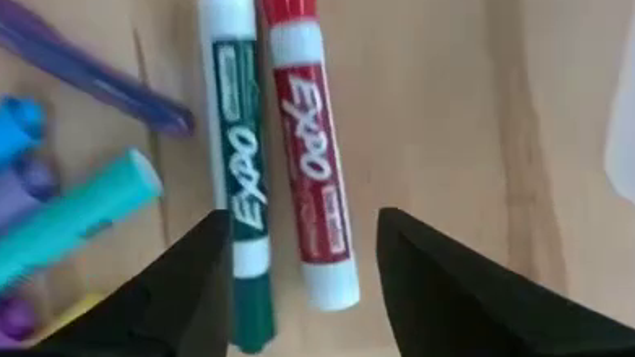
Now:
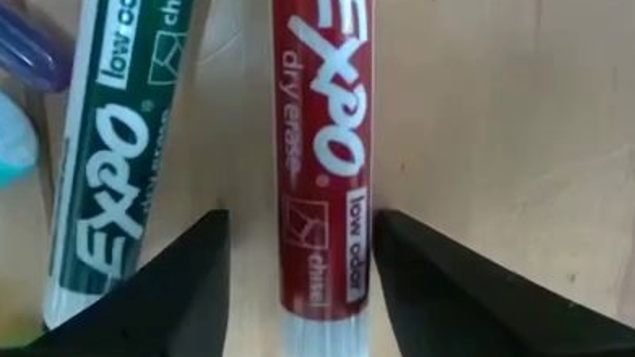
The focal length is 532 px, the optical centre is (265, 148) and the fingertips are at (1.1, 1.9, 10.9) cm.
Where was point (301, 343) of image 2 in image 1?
[311, 279]
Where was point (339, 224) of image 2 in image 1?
[320, 207]
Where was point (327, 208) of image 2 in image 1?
[312, 198]
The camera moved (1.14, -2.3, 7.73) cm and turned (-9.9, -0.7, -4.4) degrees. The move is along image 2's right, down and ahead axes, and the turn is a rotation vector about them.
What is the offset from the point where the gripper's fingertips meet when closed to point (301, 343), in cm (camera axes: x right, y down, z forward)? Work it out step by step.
Same point in image 1: (311, 279)
Lens distortion: small
With the camera's turn undone = (311, 279) rotated by (9.9, 0.7, 4.4) degrees = (310, 188)
Parallax in y = 188 - 343 = -155 px
Pixels from centre = 188 - 148 = 40 px
Depth = (focal length * move down - pixels from centre * move ahead) / parallax = (532 * (-2.3) - 40 * 7.73) / (-155) = (-1223.6 - 309.2) / (-155) = -1532.8 / (-155) = 9.9 cm
Right of the camera = (x - centre x) * depth / focal length = (301 - 265) * 9.9 / 532 = 0.7 cm
Down from the camera = (y - centre y) * depth / focal length = (343 - 148) * 9.9 / 532 = 3.6 cm
From the fingertips = (right, down, depth) - fingertips = (0.7, 3.6, 9.9) - (1.1, 1.9, 10.9) = (-0.4, 1.7, -1.0) cm
Between the fingers? maybe
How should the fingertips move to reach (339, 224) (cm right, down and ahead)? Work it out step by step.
Same point in image 1: (320, 207)
Lens distortion: small
With the camera's turn undone = (320, 207) rotated by (9.9, 0.7, 4.4) degrees = (325, 119)
Parallax in y = 119 - 224 = -105 px
Pixels from centre = 119 - 148 = -29 px
Depth = (focal length * move down - pixels from centre * move ahead) / parallax = (532 * (-2.3) - (-29) * 7.73) / (-105) = (-1223.6 - (-224.17)) / (-105) = -999.43 / (-105) = 9.5 cm
Right of the camera = (x - centre x) * depth / focal length = (339 - 265) * 9.5 / 532 = 1.3 cm
Down from the camera = (y - centre y) * depth / focal length = (224 - 148) * 9.5 / 532 = 1.4 cm
From the fingertips = (right, down, depth) - fingertips = (1.3, 1.4, 9.5) - (1.1, 1.9, 10.9) = (0.2, -0.5, -1.4) cm
Between the fingers? yes
